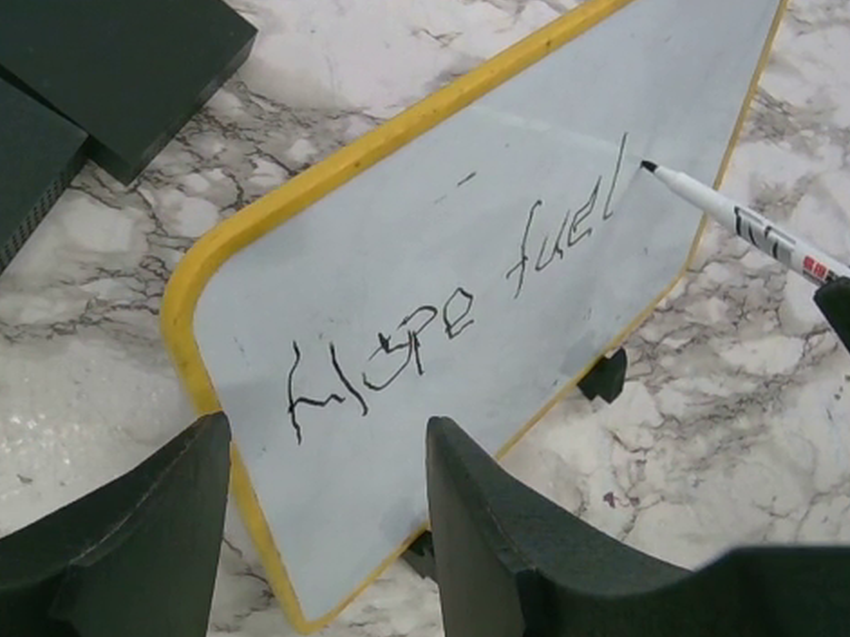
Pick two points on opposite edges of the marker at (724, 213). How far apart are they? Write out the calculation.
Actual size ≈ 8.1 cm
Endpoints: (642, 165), (836, 278)
Size in the image = √((836 - 642)² + (278 - 165)²) = 225 px
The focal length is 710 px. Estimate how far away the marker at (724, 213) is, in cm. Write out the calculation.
Depth = focal length × actual size / size in the image = 710 × 8.1 / 225 = 25.6 cm
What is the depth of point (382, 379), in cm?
22.1
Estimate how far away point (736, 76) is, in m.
0.30
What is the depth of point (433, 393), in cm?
25.3
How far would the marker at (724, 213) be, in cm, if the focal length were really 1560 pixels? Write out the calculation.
Depth = focal length × actual size / size in the image = 1560 × 8.1 / 225 = 56.2 cm
